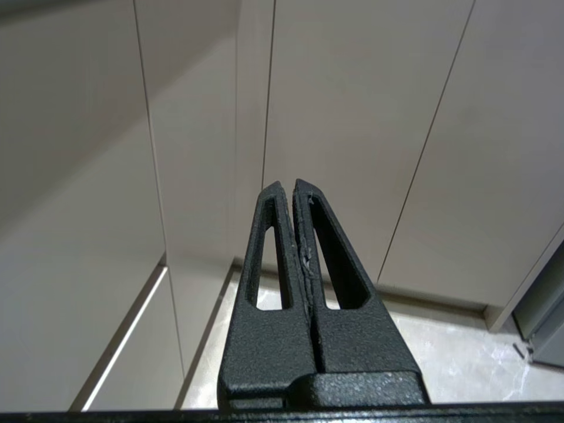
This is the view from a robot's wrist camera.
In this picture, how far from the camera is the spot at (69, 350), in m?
0.342 metres
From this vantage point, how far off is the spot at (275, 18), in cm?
67.3 centimetres
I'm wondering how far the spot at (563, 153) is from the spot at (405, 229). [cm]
33.1 centimetres
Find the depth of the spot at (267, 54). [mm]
714 millimetres
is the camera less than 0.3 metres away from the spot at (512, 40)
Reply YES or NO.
NO
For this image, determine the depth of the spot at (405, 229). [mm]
913 millimetres
